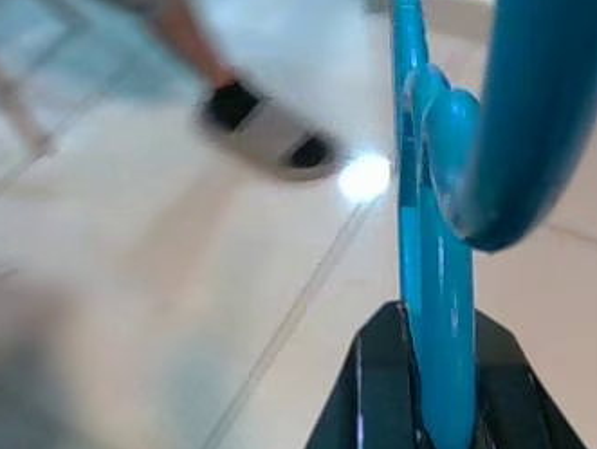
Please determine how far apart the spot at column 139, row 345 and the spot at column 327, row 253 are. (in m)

My estimate is 0.277 m.

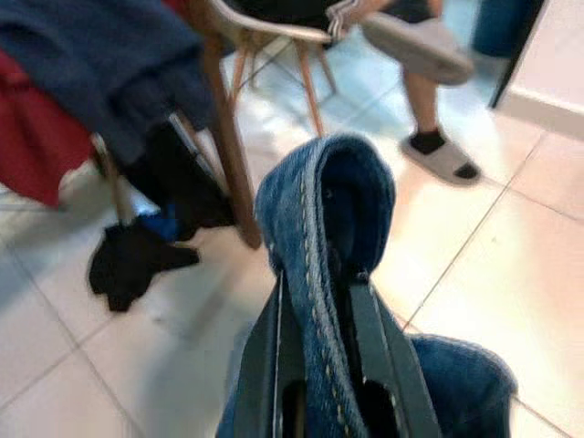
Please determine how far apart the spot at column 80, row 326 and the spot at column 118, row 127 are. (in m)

My estimate is 0.701 m.

